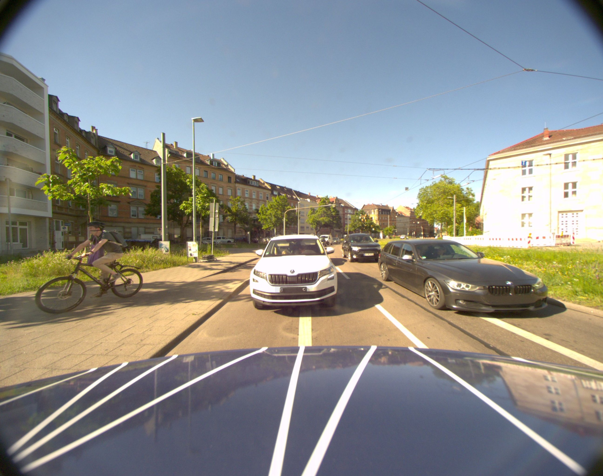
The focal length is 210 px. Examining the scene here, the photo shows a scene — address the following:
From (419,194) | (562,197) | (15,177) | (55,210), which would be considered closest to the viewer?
(15,177)

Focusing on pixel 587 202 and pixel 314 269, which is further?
pixel 587 202

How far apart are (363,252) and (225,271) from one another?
7254 mm

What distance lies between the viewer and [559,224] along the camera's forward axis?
88.1ft

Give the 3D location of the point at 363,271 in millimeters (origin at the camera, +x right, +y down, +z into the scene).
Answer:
(2795, 1446, 9803)

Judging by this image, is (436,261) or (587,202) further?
(587,202)

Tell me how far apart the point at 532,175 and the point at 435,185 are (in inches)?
1129

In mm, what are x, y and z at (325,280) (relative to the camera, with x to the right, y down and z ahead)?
(474, 833, 4361)

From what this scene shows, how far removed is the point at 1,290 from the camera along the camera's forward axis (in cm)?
623

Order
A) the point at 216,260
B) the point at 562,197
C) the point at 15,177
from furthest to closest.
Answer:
the point at 562,197 → the point at 15,177 → the point at 216,260

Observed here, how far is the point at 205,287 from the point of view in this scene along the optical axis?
7118mm

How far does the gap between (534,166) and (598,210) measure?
8.03 metres

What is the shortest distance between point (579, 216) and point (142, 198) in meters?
65.9

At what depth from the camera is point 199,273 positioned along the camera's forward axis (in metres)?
9.70

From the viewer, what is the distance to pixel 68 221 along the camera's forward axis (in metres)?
27.0

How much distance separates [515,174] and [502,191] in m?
2.54

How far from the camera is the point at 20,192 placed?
2168 cm

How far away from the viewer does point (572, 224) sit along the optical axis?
26121 mm

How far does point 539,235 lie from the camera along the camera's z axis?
23288 mm

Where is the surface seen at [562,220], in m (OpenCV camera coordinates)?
(32.72, -2.45, 26.65)

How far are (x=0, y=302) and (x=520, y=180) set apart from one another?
44.7 meters

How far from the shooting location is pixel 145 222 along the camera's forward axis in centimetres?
4040
